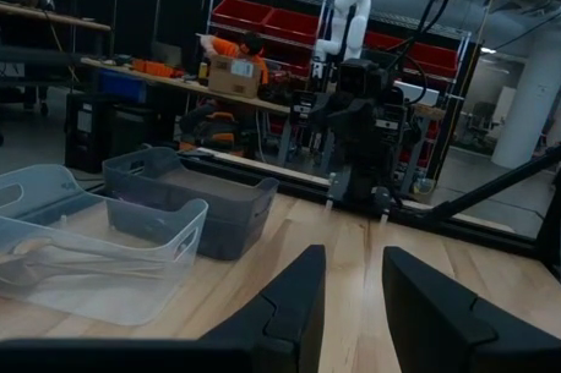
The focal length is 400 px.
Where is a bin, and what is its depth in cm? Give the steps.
Position in the image: (240, 207)
Edge pixels: (104, 178), (263, 224)
Size in the image = sqrt((263 - 104)**2 + (224 - 178)**2) = 166 px
Physical size ~ 19.8 cm
Distance = focal length * physical size / size in the image = 400 * 19.8 / 166 = 47.7 cm
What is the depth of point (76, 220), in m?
0.484
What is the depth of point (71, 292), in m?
0.369
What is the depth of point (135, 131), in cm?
276.3
